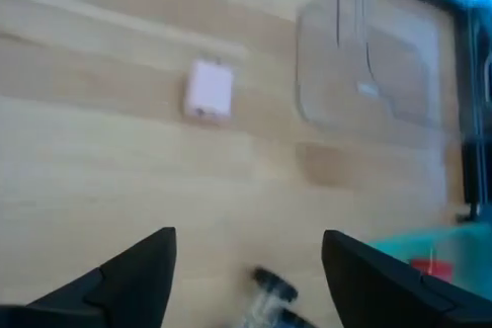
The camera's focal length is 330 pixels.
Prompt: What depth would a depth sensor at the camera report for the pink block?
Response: About 12 inches.

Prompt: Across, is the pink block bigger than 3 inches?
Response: Nope.

